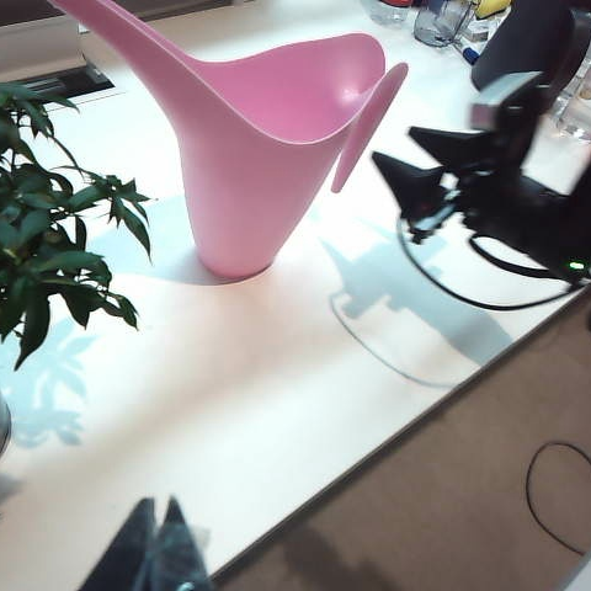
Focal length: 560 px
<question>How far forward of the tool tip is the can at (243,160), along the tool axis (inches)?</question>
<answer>14.5 in.</answer>
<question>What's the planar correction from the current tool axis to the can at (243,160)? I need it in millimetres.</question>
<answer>Right 28 mm; down 39 mm.</answer>
